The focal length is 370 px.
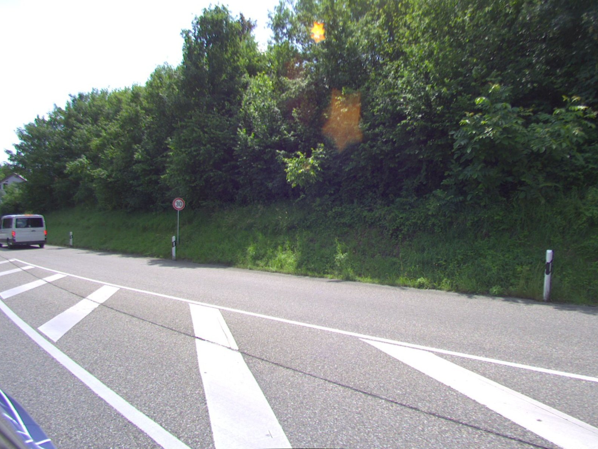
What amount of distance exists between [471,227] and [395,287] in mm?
2857

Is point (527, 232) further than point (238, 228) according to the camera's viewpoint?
No

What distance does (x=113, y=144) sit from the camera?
93.3 feet

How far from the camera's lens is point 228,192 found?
1934 cm

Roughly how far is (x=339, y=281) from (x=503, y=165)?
609 cm

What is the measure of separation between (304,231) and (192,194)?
854 cm

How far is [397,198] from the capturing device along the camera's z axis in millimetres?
13381

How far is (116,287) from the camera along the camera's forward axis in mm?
10186

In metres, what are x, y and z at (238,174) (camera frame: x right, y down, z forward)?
(-3.25, -2.62, 20.12)

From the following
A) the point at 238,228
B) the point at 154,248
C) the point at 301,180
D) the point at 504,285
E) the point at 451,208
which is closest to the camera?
the point at 504,285

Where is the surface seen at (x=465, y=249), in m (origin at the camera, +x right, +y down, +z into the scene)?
(4.49, 0.66, 9.94)

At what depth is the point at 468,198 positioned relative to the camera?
10940 millimetres

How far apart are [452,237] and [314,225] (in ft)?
17.3

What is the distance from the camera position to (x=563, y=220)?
9054 millimetres

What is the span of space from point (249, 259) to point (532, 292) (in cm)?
972

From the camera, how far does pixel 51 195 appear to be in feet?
151

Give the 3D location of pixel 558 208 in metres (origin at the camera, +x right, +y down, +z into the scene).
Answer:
(6.57, -0.39, 9.24)

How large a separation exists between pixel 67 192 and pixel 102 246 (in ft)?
62.7

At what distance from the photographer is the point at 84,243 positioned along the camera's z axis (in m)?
27.7

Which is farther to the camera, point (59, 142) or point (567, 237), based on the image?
point (59, 142)

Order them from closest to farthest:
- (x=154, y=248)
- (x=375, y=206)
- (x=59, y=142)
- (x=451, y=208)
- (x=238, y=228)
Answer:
1. (x=451, y=208)
2. (x=375, y=206)
3. (x=238, y=228)
4. (x=154, y=248)
5. (x=59, y=142)

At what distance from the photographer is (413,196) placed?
1247 centimetres

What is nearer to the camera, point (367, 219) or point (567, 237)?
point (567, 237)
